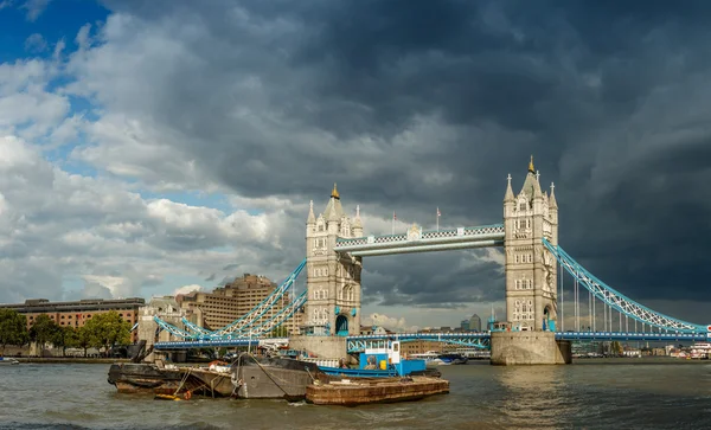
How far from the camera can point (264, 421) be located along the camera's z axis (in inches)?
1559

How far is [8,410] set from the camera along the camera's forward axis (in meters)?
45.1

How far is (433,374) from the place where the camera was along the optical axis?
193ft

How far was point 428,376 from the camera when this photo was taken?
57594 mm

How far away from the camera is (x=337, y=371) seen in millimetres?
55781

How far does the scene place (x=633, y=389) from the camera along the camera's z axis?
5853 centimetres

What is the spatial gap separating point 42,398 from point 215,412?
17416mm

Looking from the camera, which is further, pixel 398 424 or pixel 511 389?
pixel 511 389

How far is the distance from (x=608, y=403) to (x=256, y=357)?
2244cm

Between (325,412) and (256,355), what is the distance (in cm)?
906

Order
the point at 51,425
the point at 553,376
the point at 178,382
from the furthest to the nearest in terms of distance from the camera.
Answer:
the point at 553,376, the point at 178,382, the point at 51,425

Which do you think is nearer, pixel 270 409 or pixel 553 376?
pixel 270 409

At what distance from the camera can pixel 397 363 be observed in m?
56.3

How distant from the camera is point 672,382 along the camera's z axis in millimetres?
66562

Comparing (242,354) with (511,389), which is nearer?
(242,354)

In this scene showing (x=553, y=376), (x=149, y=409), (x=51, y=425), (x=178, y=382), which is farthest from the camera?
(x=553, y=376)

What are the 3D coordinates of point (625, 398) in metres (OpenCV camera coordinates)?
(17.91, 12.20, 50.78)

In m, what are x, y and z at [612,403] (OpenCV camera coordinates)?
(16.07, 11.80, 47.88)

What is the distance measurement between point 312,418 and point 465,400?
13771 mm

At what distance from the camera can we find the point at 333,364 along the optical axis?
6069 cm

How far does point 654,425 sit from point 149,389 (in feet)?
113

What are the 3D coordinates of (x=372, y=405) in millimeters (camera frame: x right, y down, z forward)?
(1026, 11388, 45625)

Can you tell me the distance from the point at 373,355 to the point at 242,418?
19107 mm
